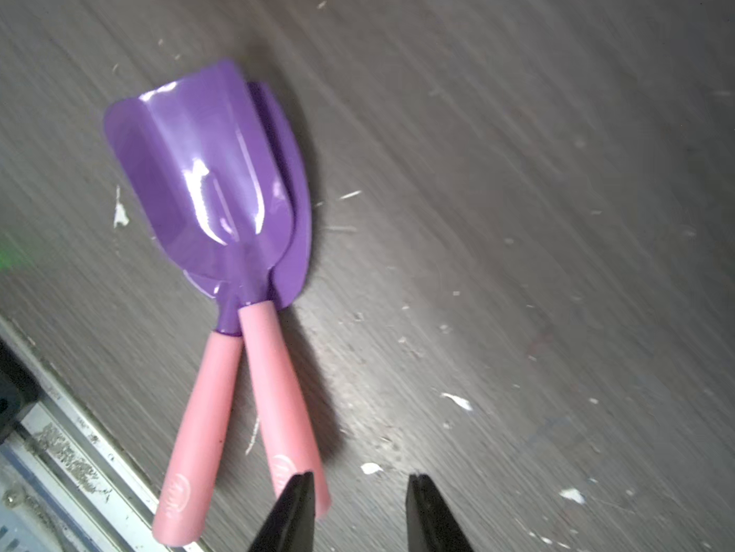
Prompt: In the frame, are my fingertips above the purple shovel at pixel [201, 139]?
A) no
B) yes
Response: A

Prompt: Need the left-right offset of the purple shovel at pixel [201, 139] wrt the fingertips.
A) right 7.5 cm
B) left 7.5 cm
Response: B

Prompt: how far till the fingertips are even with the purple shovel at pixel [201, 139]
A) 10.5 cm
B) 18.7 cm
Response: A

